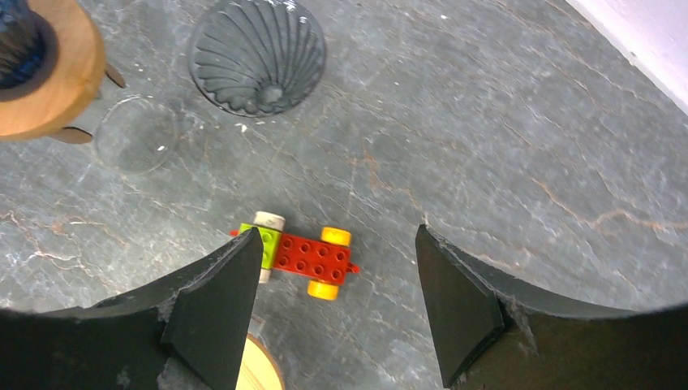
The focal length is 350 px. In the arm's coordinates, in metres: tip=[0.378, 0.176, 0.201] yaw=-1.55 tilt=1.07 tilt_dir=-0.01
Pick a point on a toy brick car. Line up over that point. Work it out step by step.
Toy brick car: at (314, 259)
Going straight down, the gripper lands at: (329, 248)
Error right in the picture ≈ -0.013 m
Error up in the picture ≈ -0.010 m
Picture right, in the arm's axes = (cos(yaw), sin(yaw)) = (cos(-1.55), sin(-1.55)) = (0.021, -1.000)
Picture up, in the arm's axes = (-sin(yaw), cos(yaw)) = (1.000, 0.021)
Move = error right × picture right + error up × picture up = -0.013 × (0.021, -1.000) + (-0.010) × (1.000, 0.021) = (-0.010, 0.013) m
Goal = tip + move = (0.378, 0.176) + (-0.010, 0.013) = (0.368, 0.189) m
Distance to move = √((-0.010)² + 0.013²) = 0.016 m
Lined up to begin with (within 0.02 m)? 0.016 < 0.02, so yes
